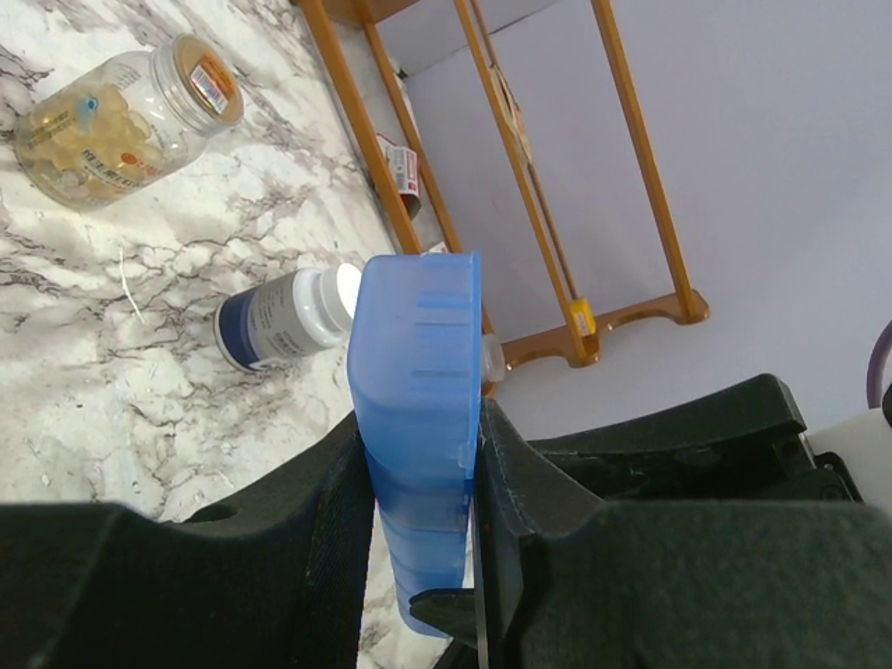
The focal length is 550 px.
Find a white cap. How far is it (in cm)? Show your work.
Position in the image: (339, 282)
Edge pixels: (332, 321), (343, 264)
Size in pixels = sqrt((343 - 332)**2 + (321 - 264)**2) = 58 px
Actual size ~ 3.4 cm
Distance from the camera = focal length * actual size / size in pixels = 550 * 3.4 / 58 = 32.2 cm
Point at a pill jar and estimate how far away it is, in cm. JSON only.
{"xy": [144, 112], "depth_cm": 22.5}
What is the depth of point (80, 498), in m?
0.23
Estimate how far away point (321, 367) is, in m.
0.42
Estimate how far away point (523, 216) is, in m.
0.83
